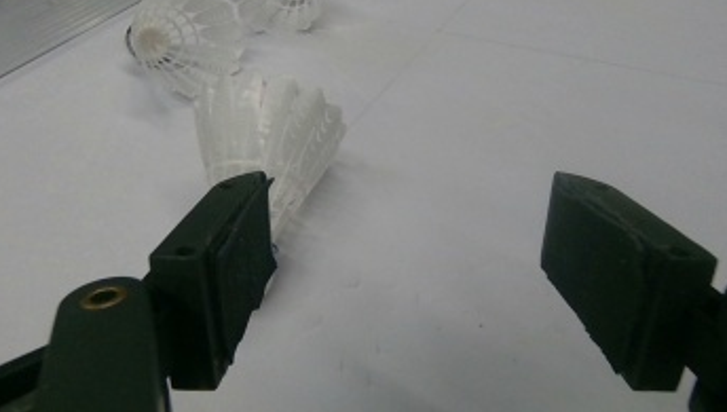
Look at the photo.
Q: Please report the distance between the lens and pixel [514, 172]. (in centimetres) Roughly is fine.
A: 20 cm
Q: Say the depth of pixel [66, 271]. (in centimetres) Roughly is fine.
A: 19 cm
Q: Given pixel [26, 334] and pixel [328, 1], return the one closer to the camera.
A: pixel [26, 334]
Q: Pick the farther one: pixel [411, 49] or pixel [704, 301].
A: pixel [411, 49]
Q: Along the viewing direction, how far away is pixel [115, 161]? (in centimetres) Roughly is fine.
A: 23 cm
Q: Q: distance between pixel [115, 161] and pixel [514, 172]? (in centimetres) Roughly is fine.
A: 20 cm
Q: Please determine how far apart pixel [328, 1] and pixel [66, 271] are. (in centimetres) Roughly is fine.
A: 24 cm
